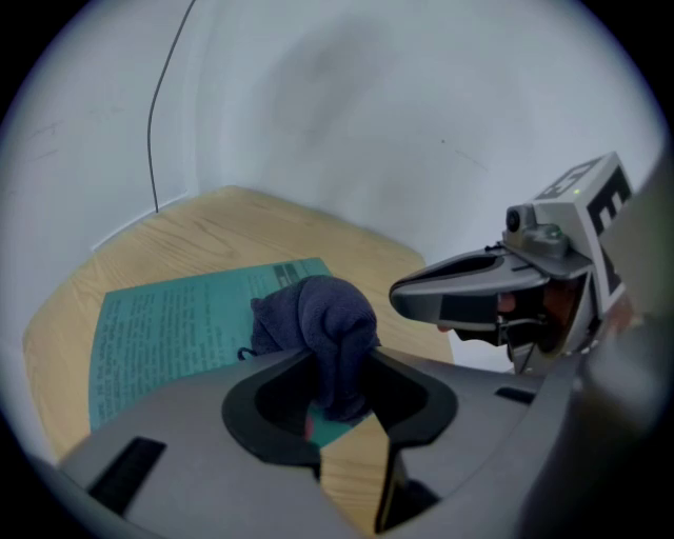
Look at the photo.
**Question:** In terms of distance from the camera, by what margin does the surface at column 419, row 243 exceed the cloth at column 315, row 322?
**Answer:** 0.319 meters

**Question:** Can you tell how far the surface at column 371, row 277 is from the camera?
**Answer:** 0.269 meters

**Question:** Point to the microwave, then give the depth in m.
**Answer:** I can't find the microwave in this picture.

